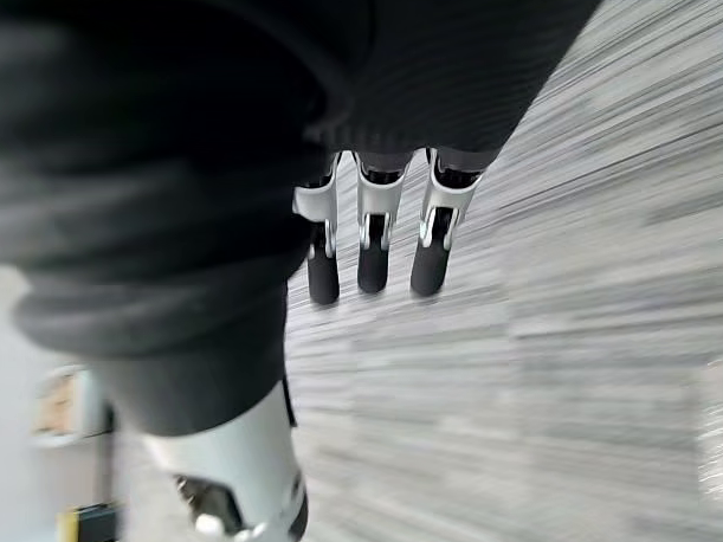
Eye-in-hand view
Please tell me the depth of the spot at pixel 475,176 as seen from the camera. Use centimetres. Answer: 12.8
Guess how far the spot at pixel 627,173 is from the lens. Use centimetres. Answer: 55.5
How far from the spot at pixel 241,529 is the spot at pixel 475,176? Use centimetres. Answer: 12.0
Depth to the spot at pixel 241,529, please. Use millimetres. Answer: 65
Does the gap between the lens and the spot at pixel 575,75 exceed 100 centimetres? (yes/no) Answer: No
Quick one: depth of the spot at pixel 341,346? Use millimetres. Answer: 992
